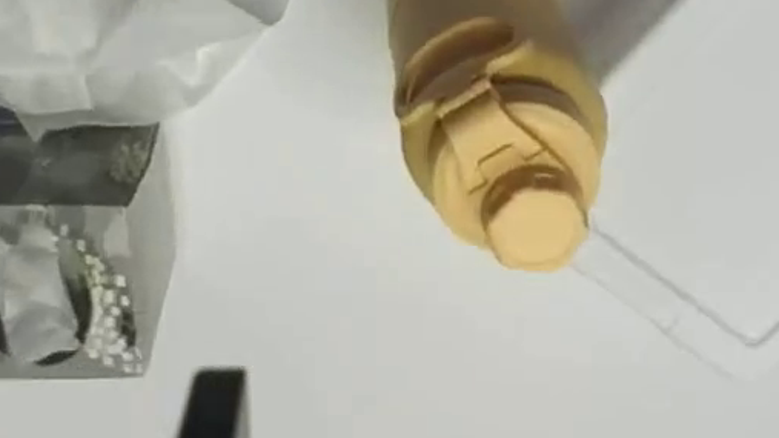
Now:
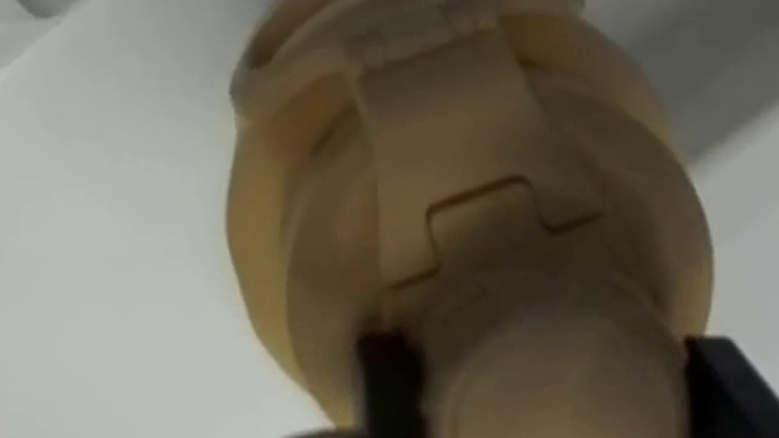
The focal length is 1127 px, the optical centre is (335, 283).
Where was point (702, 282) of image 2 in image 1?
[598, 159]
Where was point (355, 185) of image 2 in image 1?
[455, 157]
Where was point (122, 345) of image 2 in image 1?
[352, 179]
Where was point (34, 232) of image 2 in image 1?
[288, 129]
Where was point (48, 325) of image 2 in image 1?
[308, 178]
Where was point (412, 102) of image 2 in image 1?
[469, 126]
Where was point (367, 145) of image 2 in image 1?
[456, 144]
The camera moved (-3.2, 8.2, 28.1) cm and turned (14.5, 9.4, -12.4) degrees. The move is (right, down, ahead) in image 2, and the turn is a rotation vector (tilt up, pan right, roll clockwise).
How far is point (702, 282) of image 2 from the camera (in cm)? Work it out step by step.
In image 1: (598, 159)
Lens distortion: small
Corrected for the turn = (598, 159) rotated by (-14.5, -9.4, 12.4) degrees = (400, 483)
Disparity in x = 400 − 702 = -302 px
Pixels from centre = 400 − 335 = 65 px
Depth = (focal length × move right − pixels from centre × move ahead) / disparity = (1127 × (-3.2) − 65 × 28.1) / (-302) = (-3606.4 − 1826.5) / (-302) = -5432.9 / (-302) = 18.0 cm
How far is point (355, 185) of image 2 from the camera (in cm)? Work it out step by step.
In image 1: (455, 157)
Lens distortion: small
Corrected for the turn = (455, 157) rotated by (-14.5, -9.4, 12.4) degrees = (263, 451)
Disparity in y = 451 − 185 = 266 px
Pixels from centre = 451 − 283 = 168 px
Depth = (focal length × move down − pixels from centre × move ahead) / disparity = (1127 × 8.2 − 168 × 28.1) / 266 = (9241.4 − 4720.8) / 266 = 4520.6 / 266 = 17.0 cm
